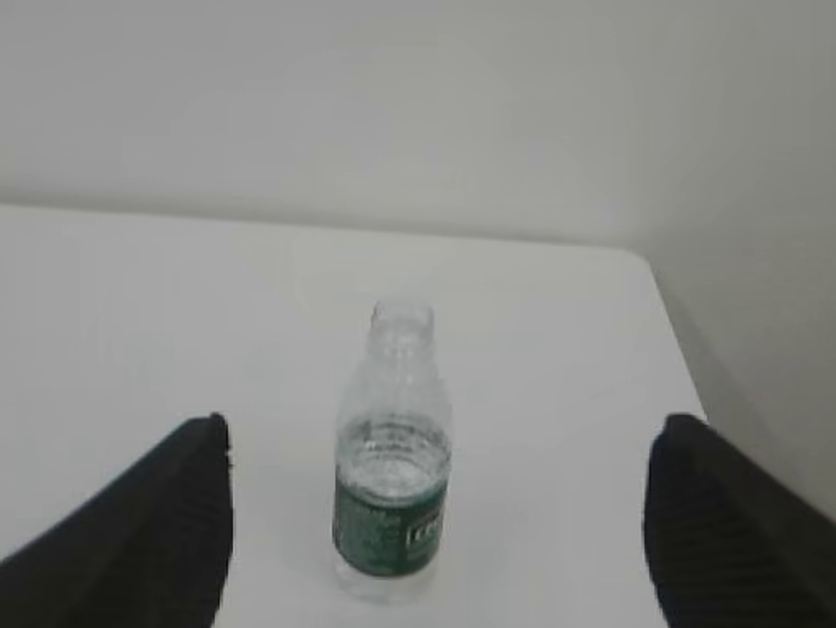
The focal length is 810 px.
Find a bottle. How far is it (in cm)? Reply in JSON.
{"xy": [394, 456], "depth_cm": 39.6}
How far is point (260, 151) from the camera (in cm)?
72.9
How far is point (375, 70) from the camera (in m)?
0.680
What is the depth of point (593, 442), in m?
0.563
